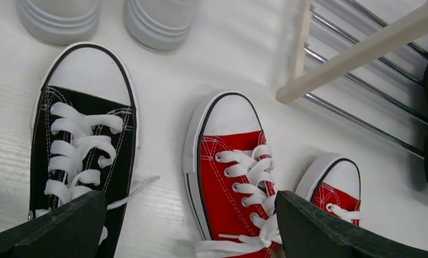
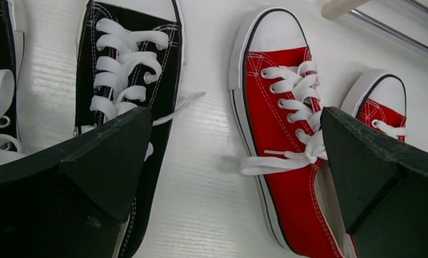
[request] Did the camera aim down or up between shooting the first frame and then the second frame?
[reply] Down.
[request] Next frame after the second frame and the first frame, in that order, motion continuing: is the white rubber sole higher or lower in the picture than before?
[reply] Lower.
